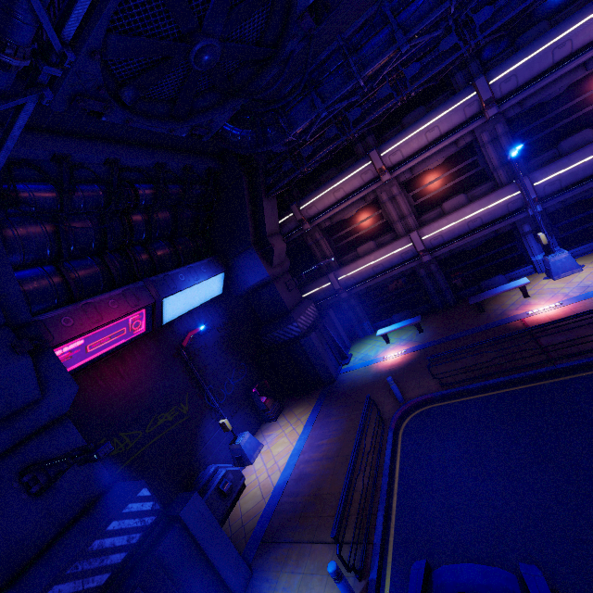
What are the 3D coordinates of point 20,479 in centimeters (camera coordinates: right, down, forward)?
(-527, 350, 567)

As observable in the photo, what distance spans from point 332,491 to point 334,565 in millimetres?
3230

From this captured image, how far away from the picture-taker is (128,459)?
9961 mm

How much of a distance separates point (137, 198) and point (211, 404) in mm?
9063

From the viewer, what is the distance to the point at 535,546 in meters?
5.53

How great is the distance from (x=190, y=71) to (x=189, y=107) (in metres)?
1.27

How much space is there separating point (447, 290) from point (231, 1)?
15466 millimetres

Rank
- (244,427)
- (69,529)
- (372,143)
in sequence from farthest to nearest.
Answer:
1. (372,143)
2. (244,427)
3. (69,529)

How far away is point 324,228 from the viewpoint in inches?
718

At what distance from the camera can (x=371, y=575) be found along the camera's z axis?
632 centimetres

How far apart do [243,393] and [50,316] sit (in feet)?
29.5

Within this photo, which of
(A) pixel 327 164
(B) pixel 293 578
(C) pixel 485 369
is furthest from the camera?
(A) pixel 327 164

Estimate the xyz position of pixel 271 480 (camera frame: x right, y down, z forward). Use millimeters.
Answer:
(-901, 6746, 10875)

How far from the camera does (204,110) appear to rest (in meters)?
8.91

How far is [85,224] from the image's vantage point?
985 centimetres

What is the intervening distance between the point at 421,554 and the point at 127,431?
942cm

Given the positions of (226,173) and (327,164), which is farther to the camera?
(327,164)

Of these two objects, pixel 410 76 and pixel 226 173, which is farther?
pixel 226 173

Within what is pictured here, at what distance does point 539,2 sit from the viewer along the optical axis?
33.5 feet

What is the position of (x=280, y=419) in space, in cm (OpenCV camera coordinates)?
(-81, 615, 1485)

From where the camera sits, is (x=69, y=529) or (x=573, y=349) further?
(x=573, y=349)

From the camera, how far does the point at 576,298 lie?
11.3 meters

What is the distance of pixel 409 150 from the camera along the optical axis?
1440cm
